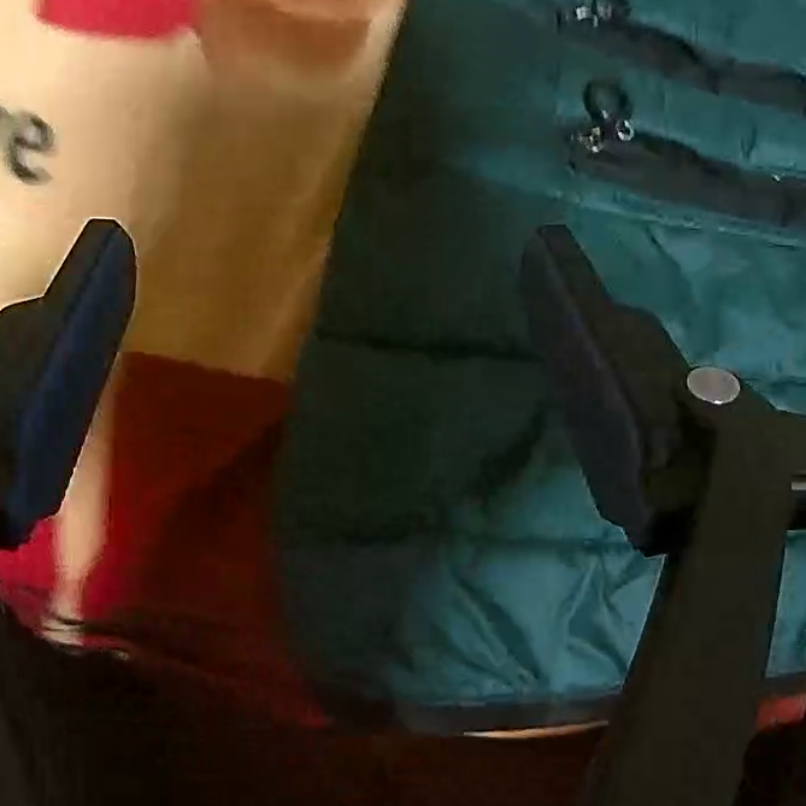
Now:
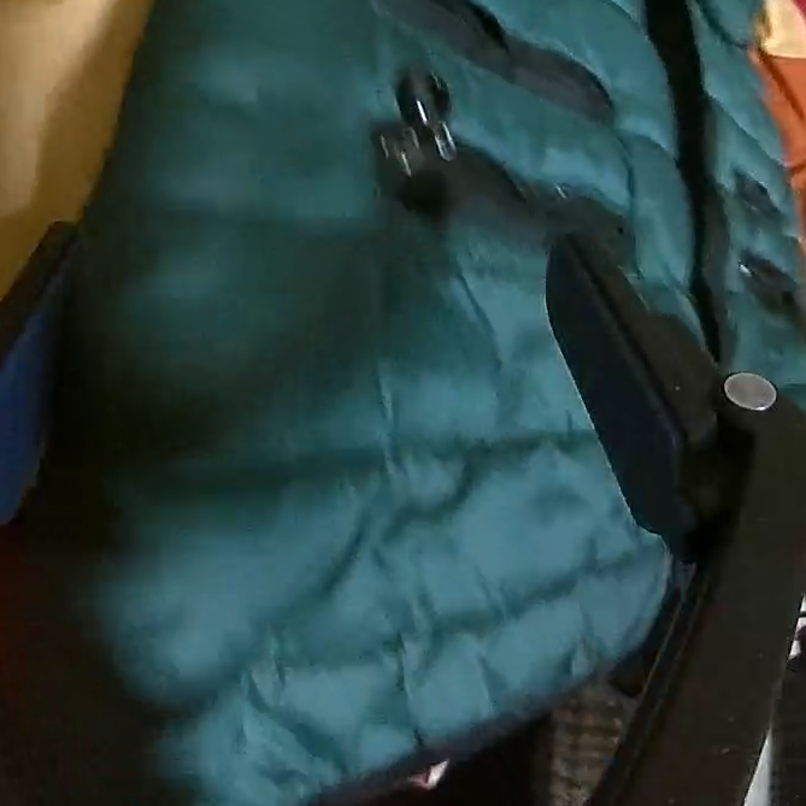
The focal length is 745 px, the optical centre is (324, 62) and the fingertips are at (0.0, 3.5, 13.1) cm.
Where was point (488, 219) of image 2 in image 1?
[682, 194]
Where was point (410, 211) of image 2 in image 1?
[597, 185]
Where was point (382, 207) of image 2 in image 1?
[569, 181]
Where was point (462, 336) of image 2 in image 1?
[654, 283]
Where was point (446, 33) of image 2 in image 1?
[632, 56]
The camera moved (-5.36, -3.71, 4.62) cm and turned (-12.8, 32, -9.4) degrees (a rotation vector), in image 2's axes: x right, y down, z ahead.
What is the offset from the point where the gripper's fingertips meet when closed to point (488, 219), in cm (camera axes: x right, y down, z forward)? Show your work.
Same point in image 1: (682, 194)
Lens distortion: too large to triangulate
Depth by eye ~ 15.3 cm
Right of the camera ~ 3.5 cm
Down from the camera ~ 3.4 cm
From the fingertips = (right, down, depth) - fingertips = (3.5, 3.4, 15.3) - (0.0, 3.5, 13.1) = (3.5, -0.1, 2.2) cm
If I closed now, would that point be between the fingertips? no
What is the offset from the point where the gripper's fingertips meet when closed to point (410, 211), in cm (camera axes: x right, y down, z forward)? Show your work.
Same point in image 1: (597, 185)
Lens distortion: large, but it mostly cancels out here
Without the rotation = (597, 185) rotated by (12.8, -32, 9.4) degrees = (158, 19)
Disparity in x = 158 - 410 = -252 px
Pixels from centre = 158 - 324 = -166 px
Depth = (focal length * move right - pixels from centre * move ahead) / disparity = (745 * (-5.36) - (-166) * 4.62) / (-252) = (-3993.2 - (-766.92)) / (-252) = -3226.28 / (-252) = 12.8 cm
Right of the camera = (x - centre x) * depth / focal length = (410 - 324) * 12.8 / 745 = 1.5 cm
Down from the camera = (y - centre y) * depth / focal length = (211 - 62) * 12.8 / 745 = 2.6 cm
From the fingertips = (right, down, depth) - fingertips = (1.5, 2.6, 12.8) - (0.0, 3.5, 13.1) = (1.5, -0.9, -0.3) cm
If I closed now, would that point be between the fingertips? yes
